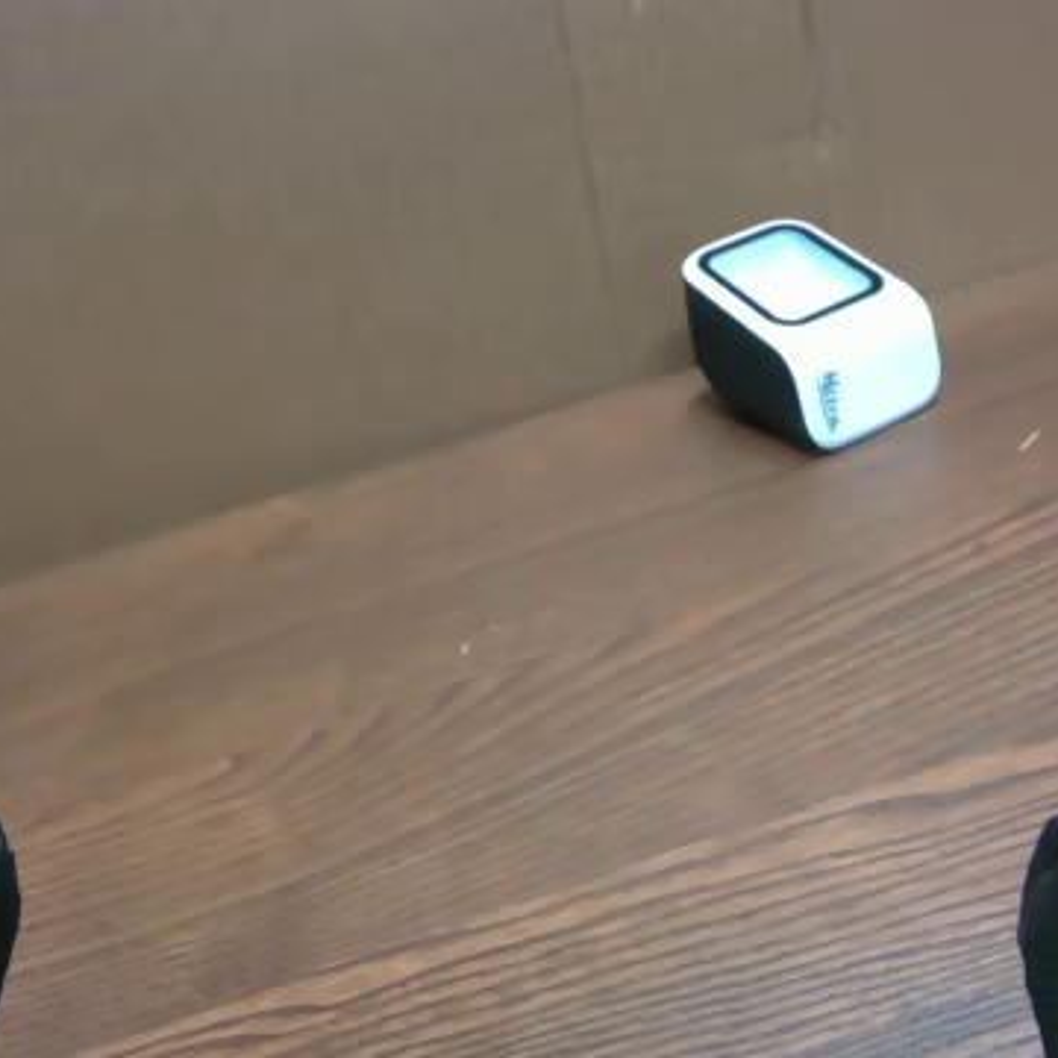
1. What's the range from the camera to the scanner?
roughly 47.1 cm
2. Let's figure out how wide the scanner is.
roughly 11.4 cm
